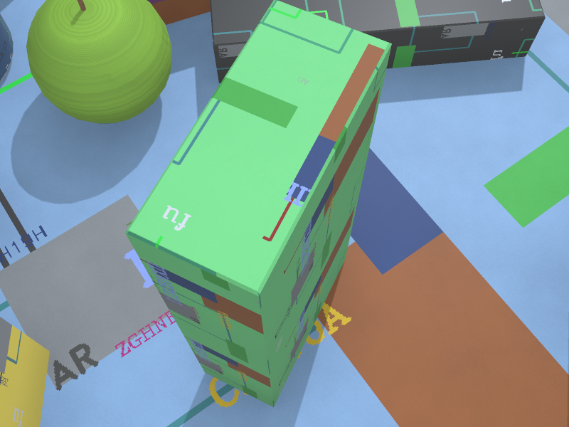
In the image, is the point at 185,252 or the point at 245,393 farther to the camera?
the point at 245,393

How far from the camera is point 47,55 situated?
336 mm

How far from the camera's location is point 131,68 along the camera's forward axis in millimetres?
341

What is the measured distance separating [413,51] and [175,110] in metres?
0.143

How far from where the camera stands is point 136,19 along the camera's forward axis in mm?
342

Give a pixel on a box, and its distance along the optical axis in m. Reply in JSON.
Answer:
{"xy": [264, 197], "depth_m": 0.172}

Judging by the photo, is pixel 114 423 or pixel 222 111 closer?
pixel 222 111

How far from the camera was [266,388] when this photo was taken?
0.929 ft

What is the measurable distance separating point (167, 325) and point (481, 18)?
0.239 metres

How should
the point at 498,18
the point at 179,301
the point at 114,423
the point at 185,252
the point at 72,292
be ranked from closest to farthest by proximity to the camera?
1. the point at 185,252
2. the point at 179,301
3. the point at 114,423
4. the point at 72,292
5. the point at 498,18

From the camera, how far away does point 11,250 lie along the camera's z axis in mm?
358

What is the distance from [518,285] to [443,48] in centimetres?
14.3

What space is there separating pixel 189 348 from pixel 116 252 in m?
0.066

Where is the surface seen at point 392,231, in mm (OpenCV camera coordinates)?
(58, 10, 361)

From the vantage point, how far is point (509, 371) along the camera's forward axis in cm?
33.0

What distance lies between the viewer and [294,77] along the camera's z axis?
18.8 cm

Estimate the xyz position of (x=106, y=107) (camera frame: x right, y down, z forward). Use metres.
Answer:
(-0.093, -0.055, 0.349)

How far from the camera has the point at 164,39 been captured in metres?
0.358
